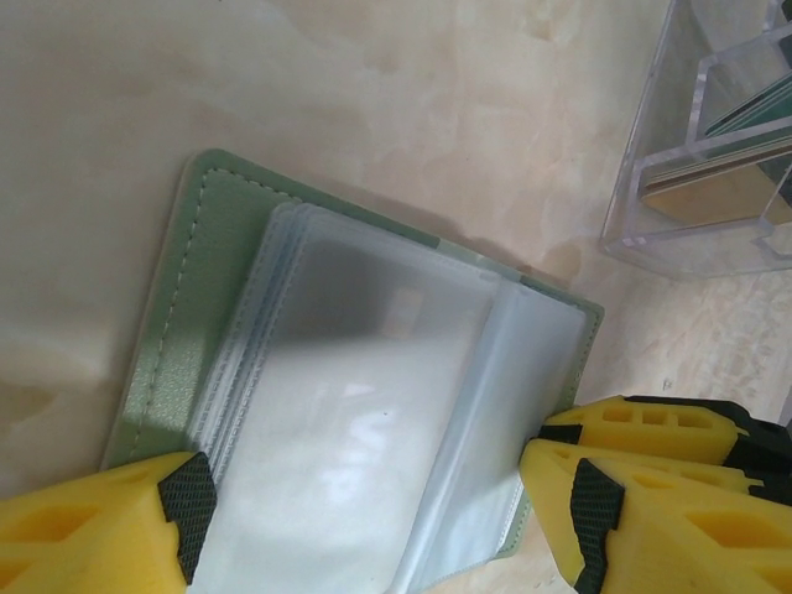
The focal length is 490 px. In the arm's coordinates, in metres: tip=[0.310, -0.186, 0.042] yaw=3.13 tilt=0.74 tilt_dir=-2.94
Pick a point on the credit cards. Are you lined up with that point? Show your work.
Credit cards: at (730, 150)
Spot straight below the gripper: (328, 431)
Gap right in the picture: about 0.139 m
Gap up in the picture: about 0.062 m
Picture right, in the arm's axes = (cos(yaw), sin(yaw)) = (cos(3.13), sin(3.13)) = (-1.000, 0.012)
Picture up, in the arm's axes = (-sin(yaw), cos(yaw)) = (-0.012, -1.000)
Move = gap right * picture right + gap up * picture up = 0.139 * (-1.000, 0.012) + 0.062 * (-0.012, -1.000) = (-0.140, -0.060) m
New position = tip + move = (0.310, -0.186) + (-0.140, -0.060) = (0.170, -0.246) m
Distance to move = sqrt((-0.140)^2 + (-0.060)^2) = 0.152 m
Lined up (within 0.02 m)? 0.152 >= 0.02, so no
